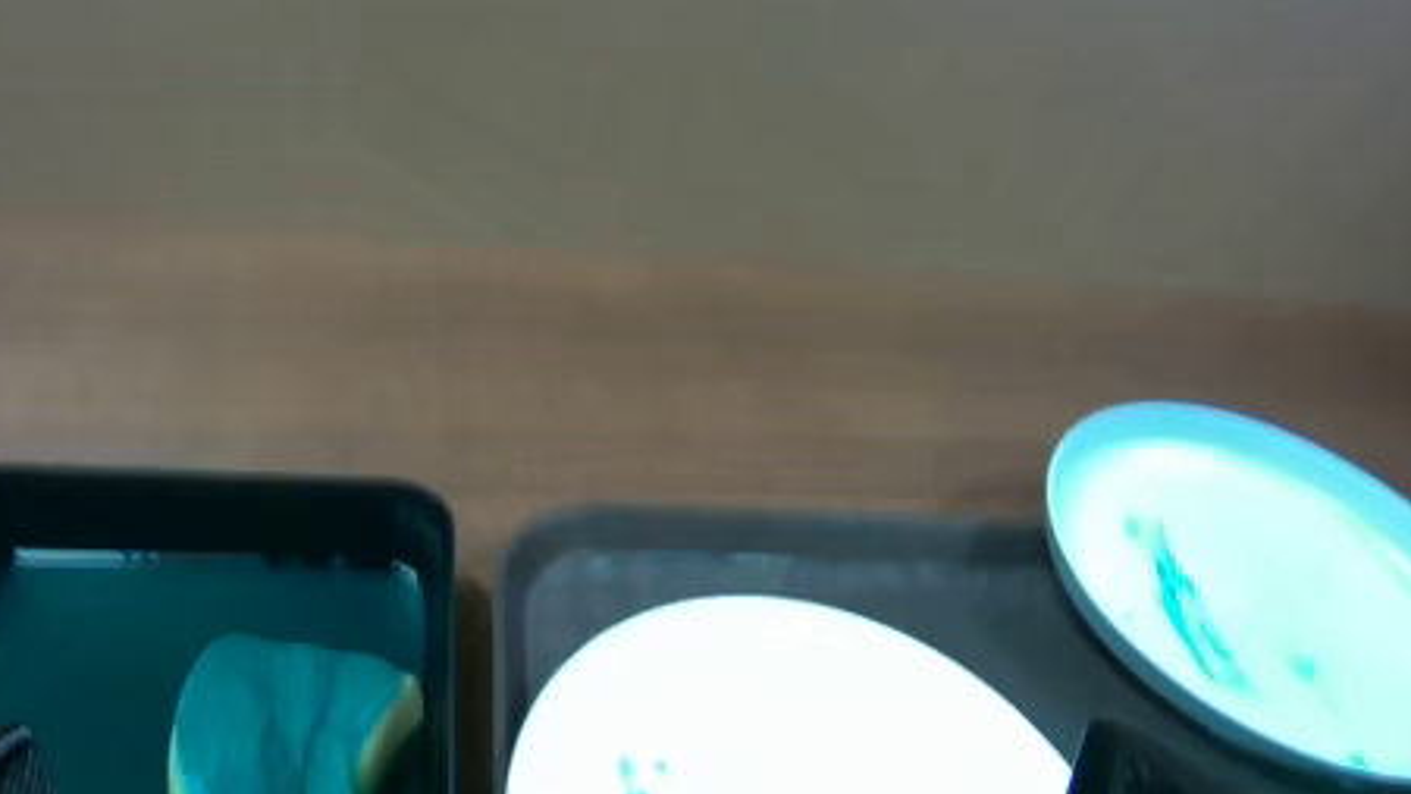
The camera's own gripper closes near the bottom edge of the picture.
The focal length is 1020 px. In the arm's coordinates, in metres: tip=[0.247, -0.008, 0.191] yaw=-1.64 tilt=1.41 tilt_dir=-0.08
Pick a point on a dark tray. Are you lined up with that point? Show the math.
Dark tray: at (954, 582)
Spot straight below the gripper: below the image
Offset right in the image ~ 0.186 m
Offset up in the image ~ 0.244 m
Image right, in the arm's axes = (cos(yaw), sin(yaw)) = (cos(-1.64), sin(-1.64)) = (-0.069, -0.998)
Image up, in the arm's axes = (-sin(yaw), cos(yaw)) = (0.998, -0.069)
Move = offset right * image right + offset up * image up = 0.186 * (-0.069, -0.998) + 0.244 * (0.998, -0.069) = (0.231, -0.202) m
New position = tip + move = (0.247, -0.008) + (0.231, -0.202) = (0.478, -0.210) m
Distance to move = sqrt(0.231**2 + (-0.202)**2) = 0.307 m
Lined up (within 0.02 m)? 0.307 >= 0.02, so no
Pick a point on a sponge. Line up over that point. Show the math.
Sponge: at (299, 713)
Spot straight below the gripper: below the image
Offset right in the image ~ -0.057 m
Offset up in the image ~ 0.132 m
Image right, in the arm's axes = (cos(yaw), sin(yaw)) = (cos(-1.64), sin(-1.64)) = (-0.069, -0.998)
Image up, in the arm's axes = (-sin(yaw), cos(yaw)) = (0.998, -0.069)
Move = offset right * image right + offset up * image up = -0.057 * (-0.069, -0.998) + 0.132 * (0.998, -0.069) = (0.136, 0.048) m
New position = tip + move = (0.247, -0.008) + (0.136, 0.048) = (0.383, 0.040) m
Distance to move = sqrt(0.136**2 + 0.048**2) = 0.144 m
Lined up before moving (within 0.02 m)? 0.144 >= 0.02, so no
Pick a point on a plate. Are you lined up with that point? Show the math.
Plate: at (788, 789)
Spot straight below the gripper: below the image
Offset right in the image ~ 0.097 m
Offset up in the image ~ 0.140 m
Image right, in the arm's axes = (cos(yaw), sin(yaw)) = (cos(-1.64), sin(-1.64)) = (-0.069, -0.998)
Image up, in the arm's axes = (-sin(yaw), cos(yaw)) = (0.998, -0.069)
Move = offset right * image right + offset up * image up = 0.097 * (-0.069, -0.998) + 0.140 * (0.998, -0.069) = (0.133, -0.106) m
New position = tip + move = (0.247, -0.008) + (0.133, -0.106) = (0.380, -0.114) m
Distance to move = sqrt(0.133**2 + (-0.106)**2) = 0.170 m
Lined up (within 0.02 m)? 0.170 >= 0.02, so no
